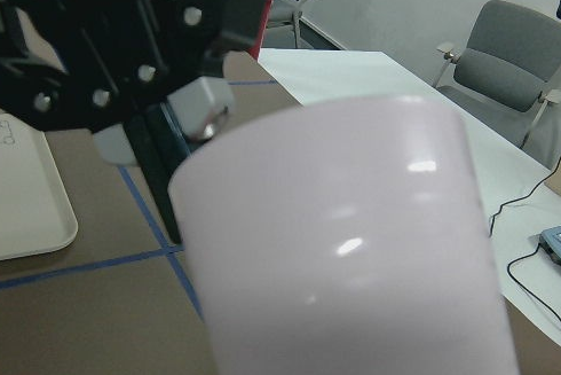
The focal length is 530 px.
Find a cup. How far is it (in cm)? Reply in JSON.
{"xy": [353, 289], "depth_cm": 10.3}
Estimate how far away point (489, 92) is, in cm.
256.2
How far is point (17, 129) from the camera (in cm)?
73.4
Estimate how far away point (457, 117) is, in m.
0.130
